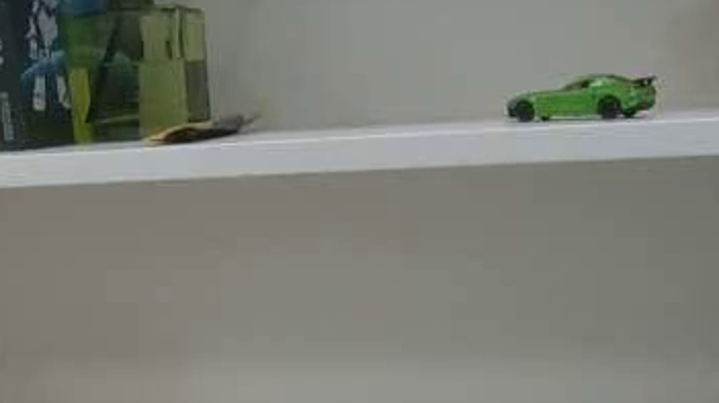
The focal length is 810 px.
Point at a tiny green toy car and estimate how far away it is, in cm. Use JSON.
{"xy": [582, 97], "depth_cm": 44.7}
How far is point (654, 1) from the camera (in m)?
0.60
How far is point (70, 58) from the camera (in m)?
0.56
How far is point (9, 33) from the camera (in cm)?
49.7
